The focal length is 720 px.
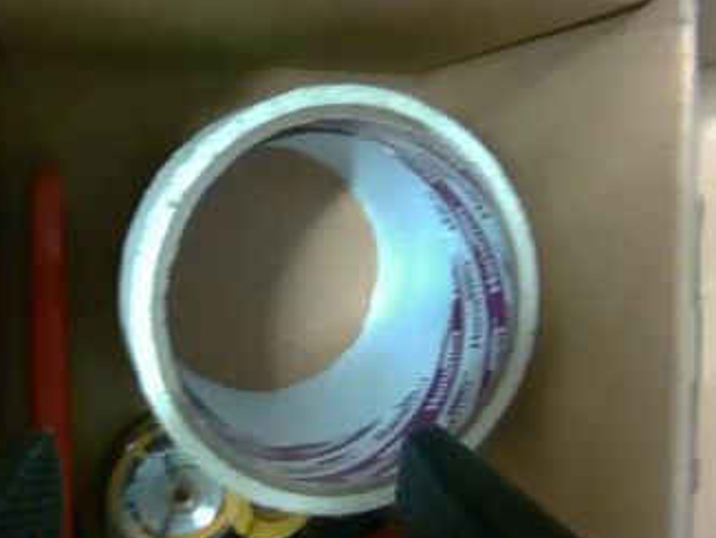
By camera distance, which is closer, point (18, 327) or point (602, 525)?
point (602, 525)

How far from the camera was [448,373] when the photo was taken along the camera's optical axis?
184 mm

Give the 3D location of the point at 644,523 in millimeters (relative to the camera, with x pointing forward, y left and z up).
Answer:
(162, -57, -51)

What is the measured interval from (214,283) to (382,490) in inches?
3.30

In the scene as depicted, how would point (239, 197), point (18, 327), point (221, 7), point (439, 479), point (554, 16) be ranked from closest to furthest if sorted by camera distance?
point (439, 479) < point (221, 7) < point (554, 16) < point (18, 327) < point (239, 197)

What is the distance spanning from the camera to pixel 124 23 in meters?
0.14

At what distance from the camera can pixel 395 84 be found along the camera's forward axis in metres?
0.23

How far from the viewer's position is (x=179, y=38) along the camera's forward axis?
0.536ft

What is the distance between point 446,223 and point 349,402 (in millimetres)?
58

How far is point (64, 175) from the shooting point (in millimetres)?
192

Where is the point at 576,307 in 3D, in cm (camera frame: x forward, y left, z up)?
(17.7, -4.9, -0.8)

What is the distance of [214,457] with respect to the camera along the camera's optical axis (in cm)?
14.9

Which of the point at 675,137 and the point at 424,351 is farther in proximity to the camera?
the point at 424,351

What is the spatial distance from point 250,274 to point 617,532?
0.12 metres

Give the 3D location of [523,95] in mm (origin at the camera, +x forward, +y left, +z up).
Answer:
(189, -41, 44)

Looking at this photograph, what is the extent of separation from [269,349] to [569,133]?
0.11 meters

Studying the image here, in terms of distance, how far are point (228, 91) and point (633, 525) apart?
149mm

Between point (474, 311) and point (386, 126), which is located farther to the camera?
point (474, 311)

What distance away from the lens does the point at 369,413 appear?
0.642ft

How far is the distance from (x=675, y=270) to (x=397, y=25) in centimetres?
7.6

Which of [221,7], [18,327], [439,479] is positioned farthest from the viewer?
[18,327]

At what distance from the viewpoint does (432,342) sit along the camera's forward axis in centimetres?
19.7

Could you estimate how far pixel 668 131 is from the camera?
153 millimetres
